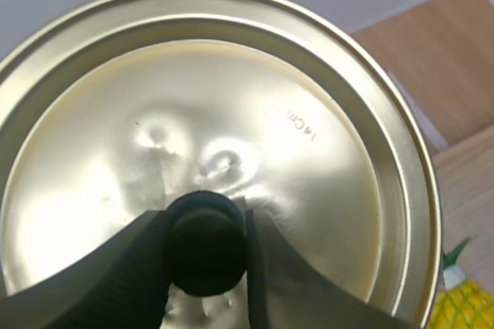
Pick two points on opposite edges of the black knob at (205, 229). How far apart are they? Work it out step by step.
Actual span ≈ 3.0 cm
Edges: (205, 192), (205, 296)
Apparent span = 296 - 192 = 104 px
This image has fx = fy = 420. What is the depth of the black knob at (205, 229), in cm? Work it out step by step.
Distance from the camera = focal length * actual span / apparent span = 420 * 3.0 / 104 = 12.1 cm
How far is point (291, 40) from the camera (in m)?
0.15
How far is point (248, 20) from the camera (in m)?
0.14
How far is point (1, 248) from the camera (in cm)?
14.2
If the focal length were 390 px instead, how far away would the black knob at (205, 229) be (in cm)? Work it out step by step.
Distance from the camera = focal length * actual span / apparent span = 390 * 3.0 / 104 = 11.2 cm
